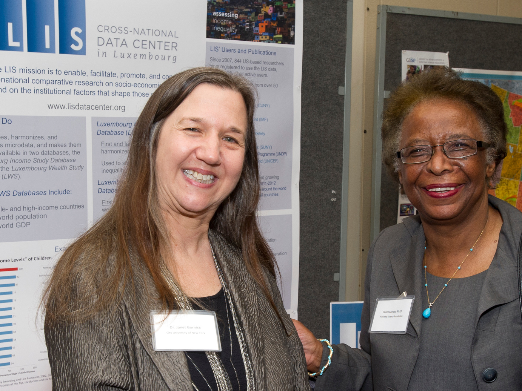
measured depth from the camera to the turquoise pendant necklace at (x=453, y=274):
138 cm.
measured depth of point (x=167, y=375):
115 cm.
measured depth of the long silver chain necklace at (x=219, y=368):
121 cm.
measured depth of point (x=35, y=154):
182 cm.
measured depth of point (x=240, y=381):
124 cm.
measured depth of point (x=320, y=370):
153 cm.
